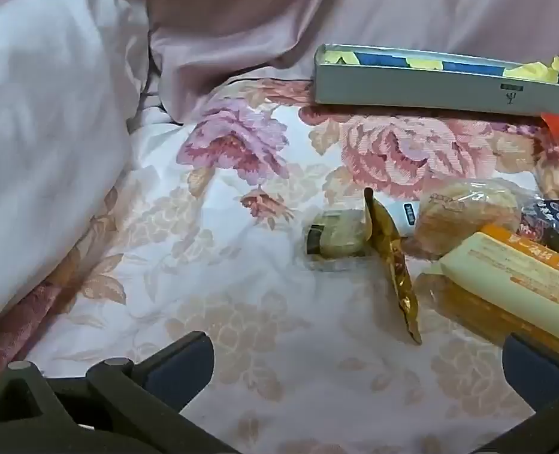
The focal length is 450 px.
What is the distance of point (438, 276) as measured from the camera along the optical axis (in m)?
0.30

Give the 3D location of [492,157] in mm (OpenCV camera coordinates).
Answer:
(202, -68, 392)

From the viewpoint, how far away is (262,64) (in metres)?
0.54

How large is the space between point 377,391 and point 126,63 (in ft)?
1.25

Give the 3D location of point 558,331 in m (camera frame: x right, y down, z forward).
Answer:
(0.146, 0.057, 0.200)

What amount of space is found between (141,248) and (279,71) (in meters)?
0.32

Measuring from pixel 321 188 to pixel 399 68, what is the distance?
0.13 meters

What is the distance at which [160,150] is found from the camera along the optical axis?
1.443ft

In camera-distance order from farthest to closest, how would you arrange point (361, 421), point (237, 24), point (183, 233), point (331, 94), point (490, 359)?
1. point (237, 24)
2. point (331, 94)
3. point (183, 233)
4. point (490, 359)
5. point (361, 421)

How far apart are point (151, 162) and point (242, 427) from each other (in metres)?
0.30

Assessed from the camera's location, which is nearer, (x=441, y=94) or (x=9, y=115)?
(x=9, y=115)

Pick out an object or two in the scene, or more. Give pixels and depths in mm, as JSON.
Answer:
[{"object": "grey tray", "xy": [473, 94], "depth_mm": 368}, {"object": "gold wrapper", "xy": [395, 271], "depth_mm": 270}, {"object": "round pastry", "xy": [461, 211], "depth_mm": 267}]

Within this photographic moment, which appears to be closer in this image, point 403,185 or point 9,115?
point 9,115

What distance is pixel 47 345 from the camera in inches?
9.21

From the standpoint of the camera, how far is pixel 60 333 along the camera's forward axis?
244 mm

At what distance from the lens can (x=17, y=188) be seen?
224 millimetres

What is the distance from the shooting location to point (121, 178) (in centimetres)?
36.0

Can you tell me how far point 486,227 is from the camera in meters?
0.27
